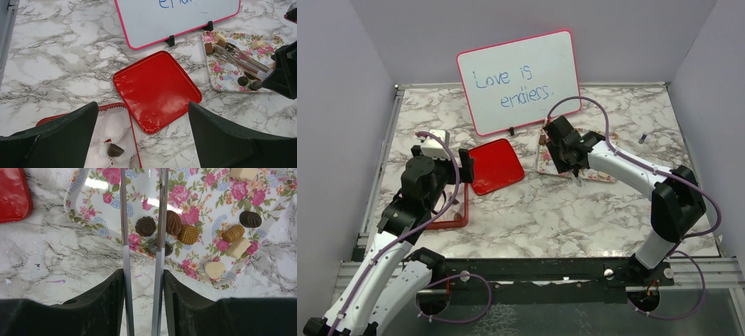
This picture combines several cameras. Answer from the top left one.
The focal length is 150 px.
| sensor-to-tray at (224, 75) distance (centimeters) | 44.7 |
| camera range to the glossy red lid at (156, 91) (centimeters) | 40.1 |
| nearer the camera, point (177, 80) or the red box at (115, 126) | red box at (115, 126) |
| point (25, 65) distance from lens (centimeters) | 39.3 |
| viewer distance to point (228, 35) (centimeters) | 51.1 |
